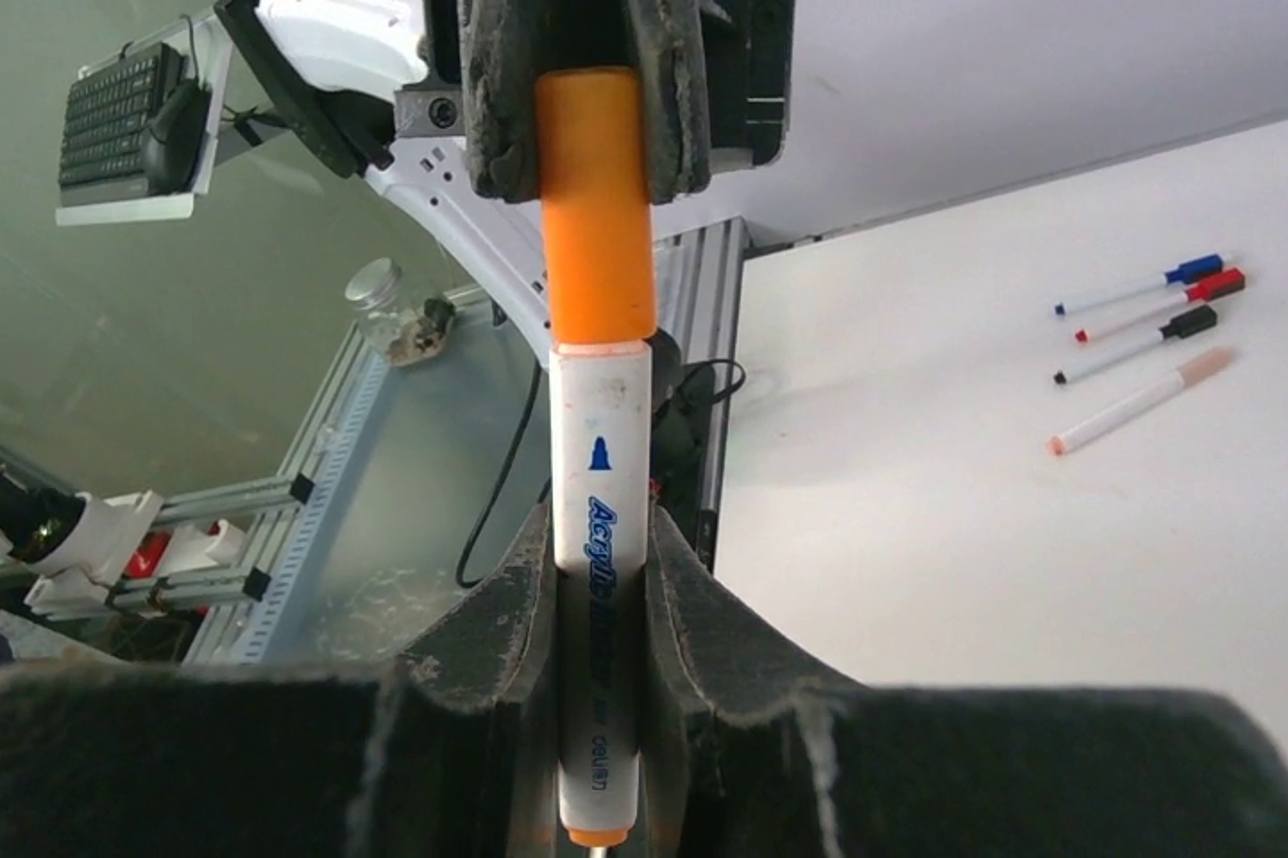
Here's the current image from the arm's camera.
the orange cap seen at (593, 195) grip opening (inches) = 0.5
